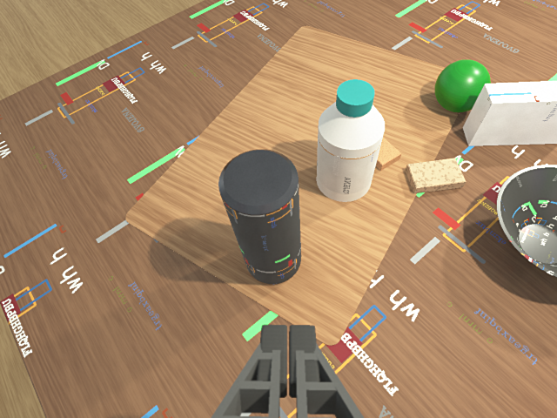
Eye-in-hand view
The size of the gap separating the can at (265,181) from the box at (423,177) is 13 cm.
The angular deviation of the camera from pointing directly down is 32 deg.
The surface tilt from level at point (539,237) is 0 deg.
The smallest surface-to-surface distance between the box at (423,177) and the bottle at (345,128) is 4 cm.
